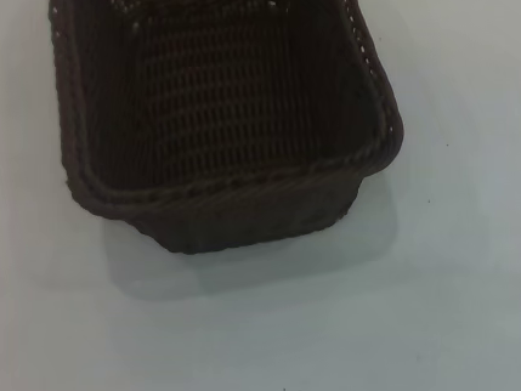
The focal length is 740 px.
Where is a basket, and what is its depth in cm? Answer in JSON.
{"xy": [230, 115], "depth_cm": 55.2}
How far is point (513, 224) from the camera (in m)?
0.54
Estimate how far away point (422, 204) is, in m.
0.54
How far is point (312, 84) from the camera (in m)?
0.55
